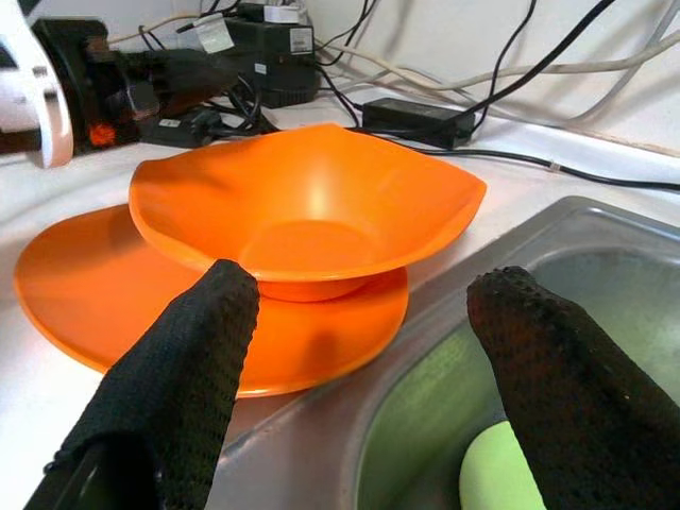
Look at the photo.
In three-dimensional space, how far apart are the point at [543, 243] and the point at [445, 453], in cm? Somewhere around 17.2 cm.
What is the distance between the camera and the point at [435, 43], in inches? I'd say 20.6 in.
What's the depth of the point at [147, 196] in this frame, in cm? Around 23.6 cm.
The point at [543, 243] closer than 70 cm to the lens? Yes
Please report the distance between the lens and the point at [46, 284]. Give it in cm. Maybe 23.1 cm.
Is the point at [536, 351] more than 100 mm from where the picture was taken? No
